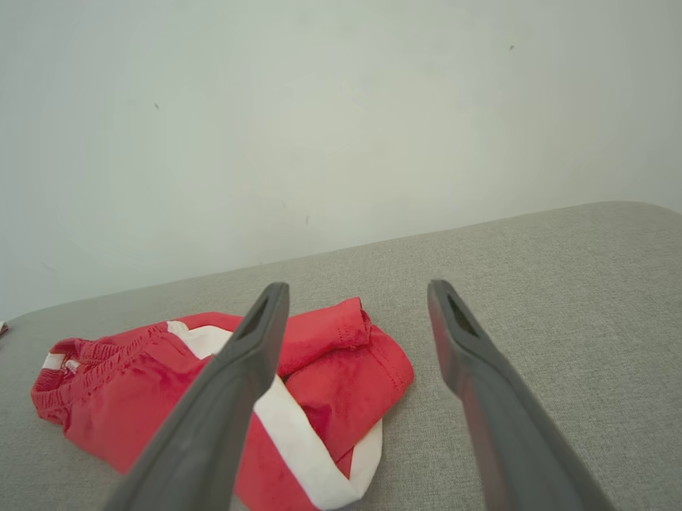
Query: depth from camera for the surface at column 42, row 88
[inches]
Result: 24.0 in
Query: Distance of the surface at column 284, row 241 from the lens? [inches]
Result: 27.1 in
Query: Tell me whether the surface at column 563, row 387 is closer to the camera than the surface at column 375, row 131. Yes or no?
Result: Yes
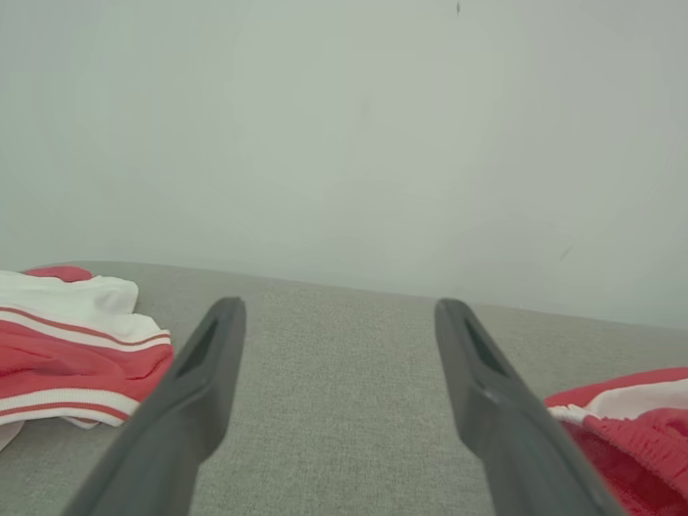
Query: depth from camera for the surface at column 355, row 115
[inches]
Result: 20.8 in
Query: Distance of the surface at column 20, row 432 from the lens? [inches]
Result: 9.4 in
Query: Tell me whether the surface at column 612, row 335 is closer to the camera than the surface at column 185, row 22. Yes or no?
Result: Yes
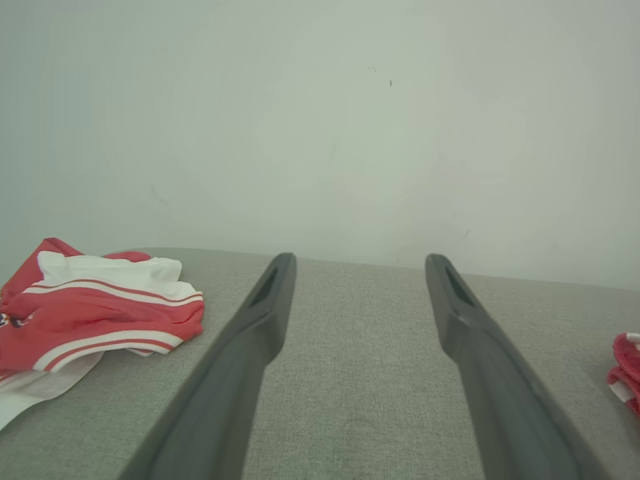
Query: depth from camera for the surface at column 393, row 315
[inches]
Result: 13.1 in
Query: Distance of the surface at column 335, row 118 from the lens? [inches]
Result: 21.1 in
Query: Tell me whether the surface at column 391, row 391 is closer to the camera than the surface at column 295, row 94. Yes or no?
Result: Yes
